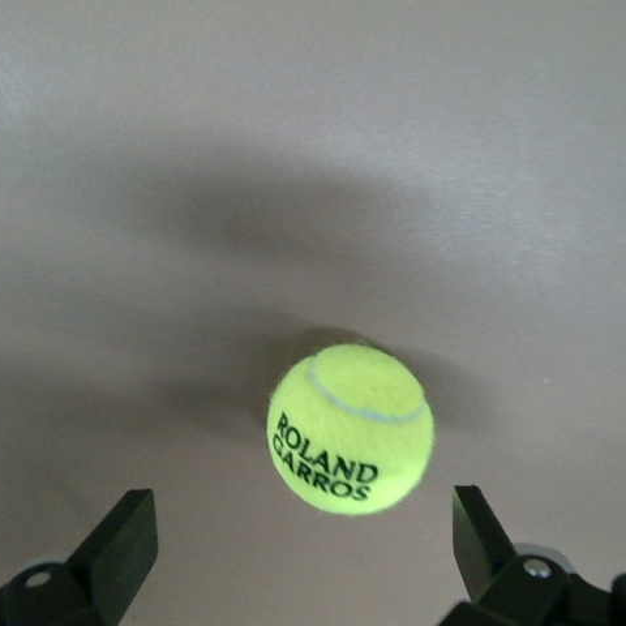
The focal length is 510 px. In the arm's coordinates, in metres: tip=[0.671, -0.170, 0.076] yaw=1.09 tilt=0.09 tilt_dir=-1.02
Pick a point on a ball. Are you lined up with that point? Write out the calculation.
Ball: at (351, 420)
Where the gripper would land: (310, 468)
Error right in the picture ≈ 0.015 m
Error up in the picture ≈ 0.018 m
Picture right, in the arm's axes = (cos(yaw), sin(yaw)) = (cos(1.09), sin(1.09)) = (0.462, 0.887)
Picture up, in the arm's axes = (-sin(yaw), cos(yaw)) = (-0.887, 0.462)
Move = error right * picture right + error up * picture up = 0.015 * (0.462, 0.887) + 0.018 * (-0.887, 0.462) = (-0.009, 0.022) m
Target = tip + move = (0.671, -0.170) + (-0.009, 0.022) = (0.662, -0.148) m
Distance to move = sqrt((-0.009)^2 + 0.022^2) = 0.024 m
Lined up (within 0.02 m)? 0.024 >= 0.02, so no
